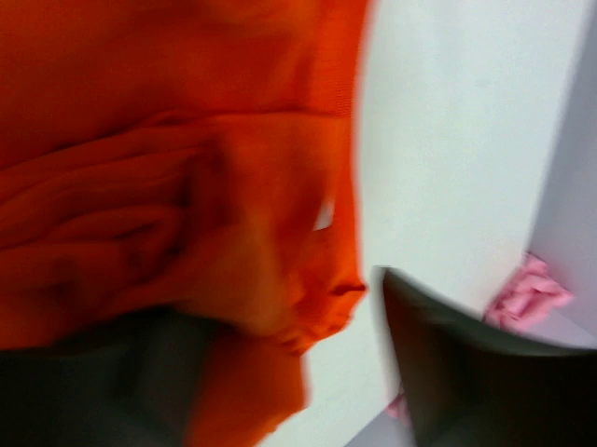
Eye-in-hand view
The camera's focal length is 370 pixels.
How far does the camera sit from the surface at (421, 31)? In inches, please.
About 6.0 in from the camera.
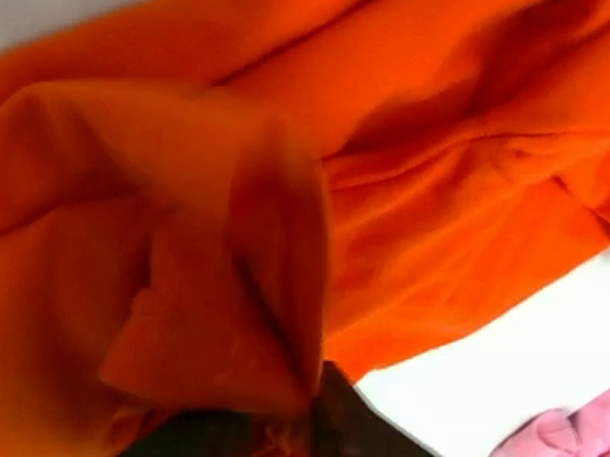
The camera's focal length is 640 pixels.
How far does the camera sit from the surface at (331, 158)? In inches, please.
About 6.1 in from the camera.
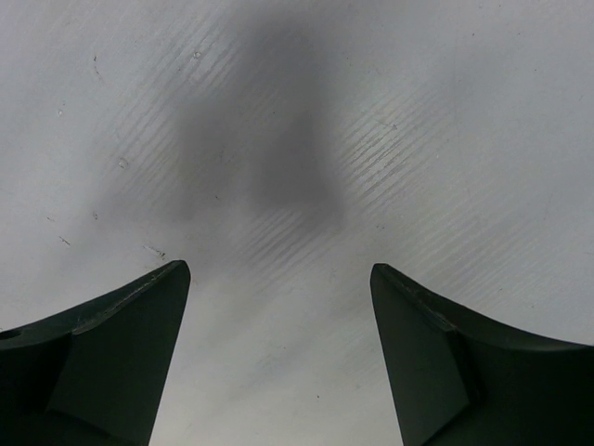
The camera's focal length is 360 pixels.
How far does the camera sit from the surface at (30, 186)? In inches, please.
About 6.2 in from the camera.
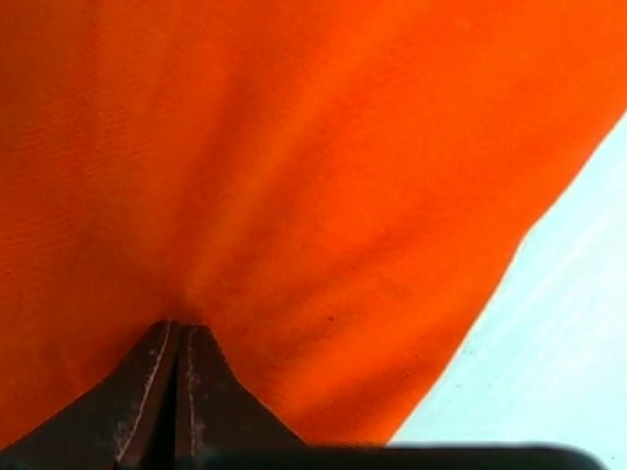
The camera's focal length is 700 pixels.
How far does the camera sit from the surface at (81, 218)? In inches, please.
About 5.1 in from the camera.
